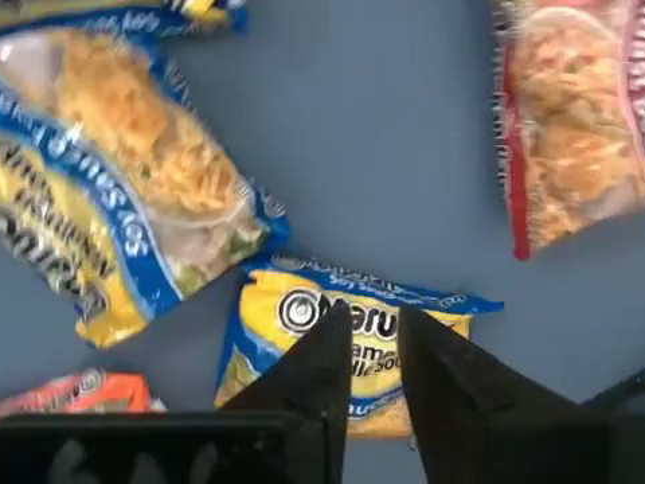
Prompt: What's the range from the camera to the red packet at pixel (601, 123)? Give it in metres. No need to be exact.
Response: 0.17 m

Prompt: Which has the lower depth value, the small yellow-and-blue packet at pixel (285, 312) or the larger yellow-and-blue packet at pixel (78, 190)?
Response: the larger yellow-and-blue packet

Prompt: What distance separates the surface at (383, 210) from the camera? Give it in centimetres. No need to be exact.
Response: 22 cm

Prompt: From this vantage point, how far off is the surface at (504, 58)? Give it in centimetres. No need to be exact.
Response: 17 cm

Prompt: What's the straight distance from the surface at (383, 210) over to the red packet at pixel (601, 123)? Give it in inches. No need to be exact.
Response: 4 in

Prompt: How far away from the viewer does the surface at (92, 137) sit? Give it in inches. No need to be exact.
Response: 6 in

